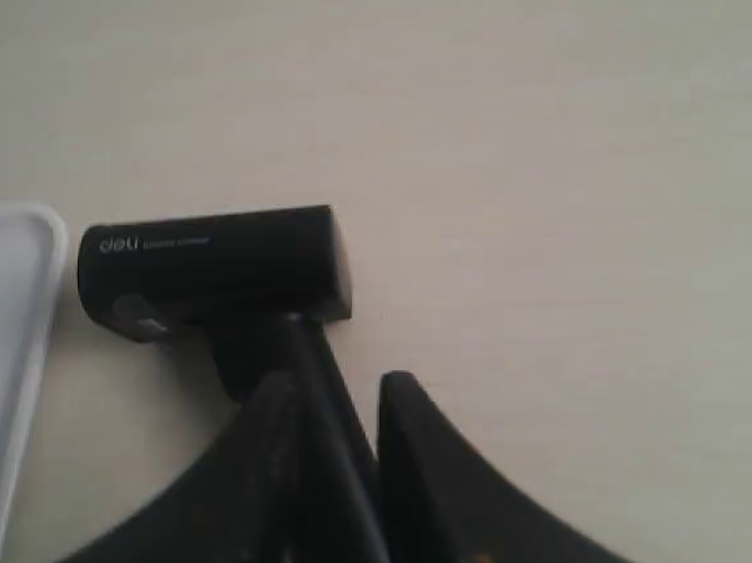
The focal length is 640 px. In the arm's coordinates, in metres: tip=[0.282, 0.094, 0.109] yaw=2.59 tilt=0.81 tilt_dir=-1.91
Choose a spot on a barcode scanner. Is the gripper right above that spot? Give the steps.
Barcode scanner: at (229, 273)
Spot straight below the gripper: (409, 479)
Offset right in the image ≈ -0.052 m
Offset up in the image ≈ 0.060 m
Image right, in the arm's axes = (cos(yaw), sin(yaw)) = (cos(2.59), sin(2.59)) = (-0.852, 0.524)
Image up, in the arm's axes = (-sin(yaw), cos(yaw)) = (-0.524, -0.852)
Move = offset right * image right + offset up * image up = -0.052 * (-0.852, 0.524) + 0.060 * (-0.524, -0.852) = (0.013, -0.078) m
Target = tip + move = (0.282, 0.094) + (0.013, -0.078) = (0.295, 0.016) m
Length of the move = sqrt(0.013^2 + (-0.078)^2) = 0.079 m
Lined up (within 0.02 m)? 0.079 >= 0.02, so no
